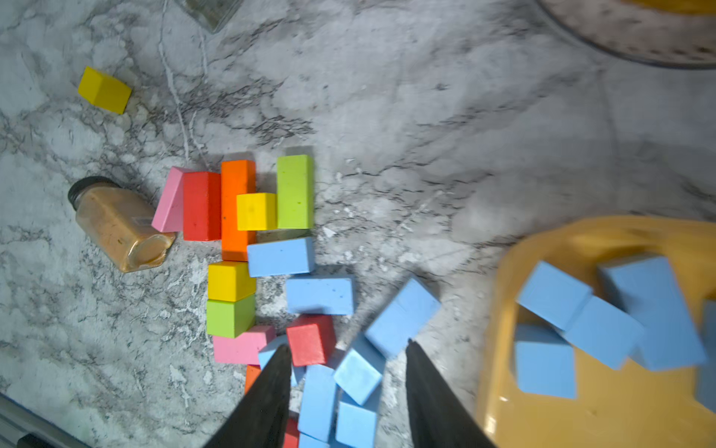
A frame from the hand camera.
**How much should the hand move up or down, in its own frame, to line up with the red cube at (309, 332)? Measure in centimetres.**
Down: 7.9 cm.

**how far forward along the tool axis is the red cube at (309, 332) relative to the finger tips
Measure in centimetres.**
7.9 cm.

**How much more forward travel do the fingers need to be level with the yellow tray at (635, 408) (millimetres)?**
33 mm.

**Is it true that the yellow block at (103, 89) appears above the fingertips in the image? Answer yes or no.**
Yes.

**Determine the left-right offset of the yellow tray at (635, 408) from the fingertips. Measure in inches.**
Right: 7.3 in.

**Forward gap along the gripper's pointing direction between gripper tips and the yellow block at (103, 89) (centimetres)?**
24.0 cm.

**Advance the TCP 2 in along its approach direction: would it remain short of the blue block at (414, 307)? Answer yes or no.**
Yes.

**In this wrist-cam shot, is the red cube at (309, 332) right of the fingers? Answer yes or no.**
No.

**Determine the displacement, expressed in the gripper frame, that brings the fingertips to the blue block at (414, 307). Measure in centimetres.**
Right: 4.9 cm, then down: 5.6 cm, then forward: 8.2 cm.

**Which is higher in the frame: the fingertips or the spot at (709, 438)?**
The fingertips.

